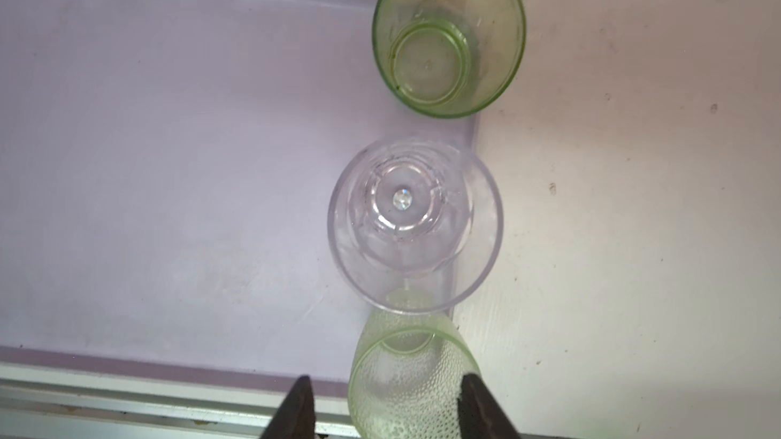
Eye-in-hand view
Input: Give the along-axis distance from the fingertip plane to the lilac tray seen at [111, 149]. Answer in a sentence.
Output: In the pointing direction, the distance still to close between the jaws and the lilac tray seen at [111, 149] is 17.9 centimetres.
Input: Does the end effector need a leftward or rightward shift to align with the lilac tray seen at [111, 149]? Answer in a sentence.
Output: Measured against the claw, the lilac tray seen at [111, 149] lies left.
